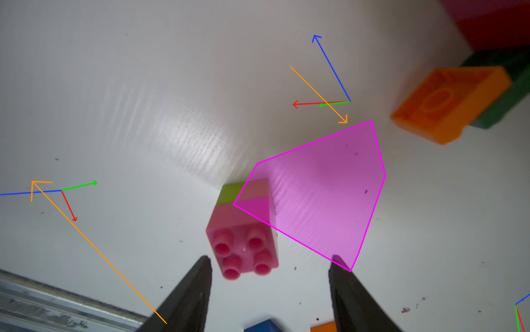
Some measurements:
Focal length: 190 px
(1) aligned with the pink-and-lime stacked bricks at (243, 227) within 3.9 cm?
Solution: yep
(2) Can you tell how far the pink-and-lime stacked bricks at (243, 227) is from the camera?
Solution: 9 cm
